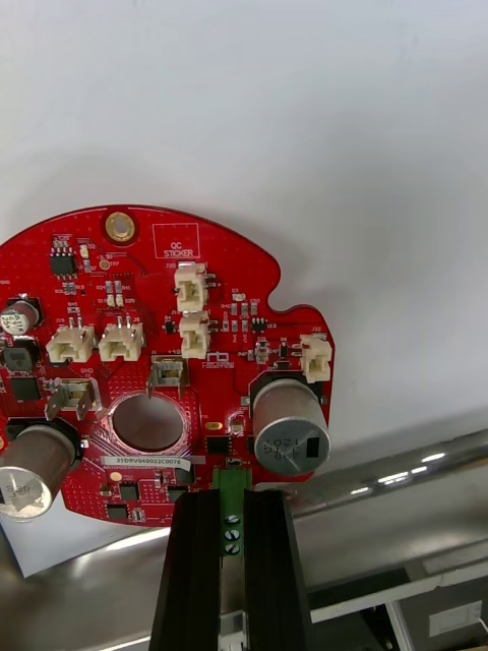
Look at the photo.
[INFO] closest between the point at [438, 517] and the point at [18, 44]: The point at [18, 44]
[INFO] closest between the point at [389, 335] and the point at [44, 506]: The point at [44, 506]
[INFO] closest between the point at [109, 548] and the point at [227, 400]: The point at [227, 400]
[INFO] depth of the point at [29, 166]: 89 mm
